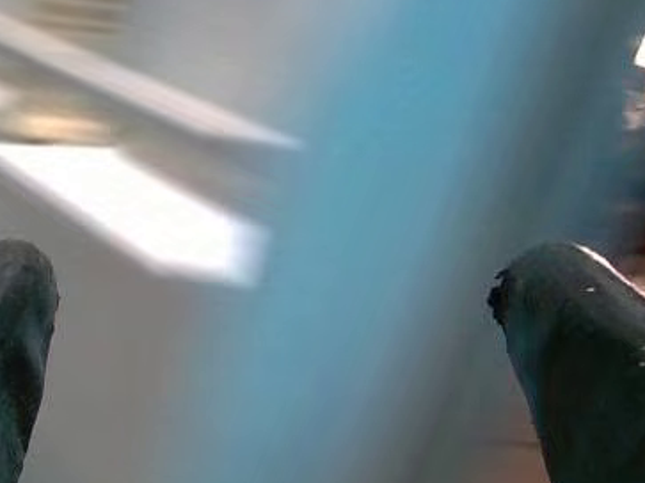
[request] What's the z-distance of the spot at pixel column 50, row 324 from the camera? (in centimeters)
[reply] 9.5
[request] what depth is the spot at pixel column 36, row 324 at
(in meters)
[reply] 0.087
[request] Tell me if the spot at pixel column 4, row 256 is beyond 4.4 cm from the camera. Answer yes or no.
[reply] yes
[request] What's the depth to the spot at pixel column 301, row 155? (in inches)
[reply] 8.6
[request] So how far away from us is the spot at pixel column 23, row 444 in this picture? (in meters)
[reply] 0.085
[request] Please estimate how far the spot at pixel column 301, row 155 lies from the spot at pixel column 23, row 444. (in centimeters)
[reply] 14.6
